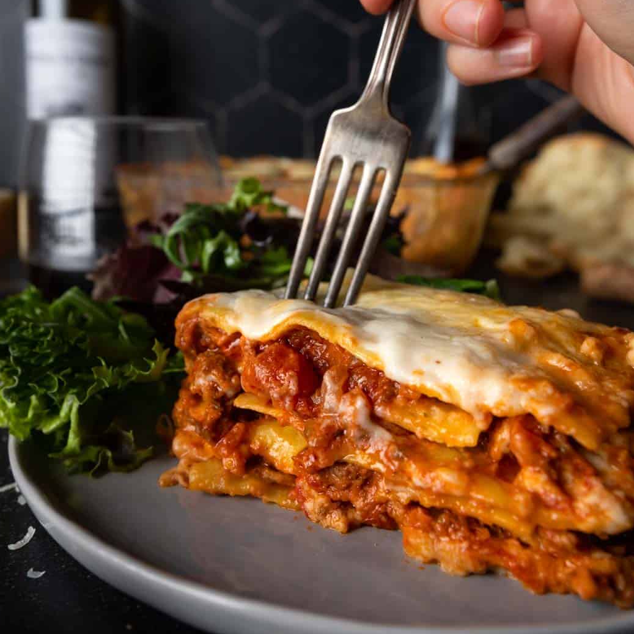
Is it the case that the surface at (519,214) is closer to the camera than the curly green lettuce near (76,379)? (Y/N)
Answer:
N
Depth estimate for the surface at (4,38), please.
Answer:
107.7cm
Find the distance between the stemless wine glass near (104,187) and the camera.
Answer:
65.6cm
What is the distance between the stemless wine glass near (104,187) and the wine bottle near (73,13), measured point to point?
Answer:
33.8cm
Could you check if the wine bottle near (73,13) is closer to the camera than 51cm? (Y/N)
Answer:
N
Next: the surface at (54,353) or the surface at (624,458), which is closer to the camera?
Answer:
The surface at (624,458)
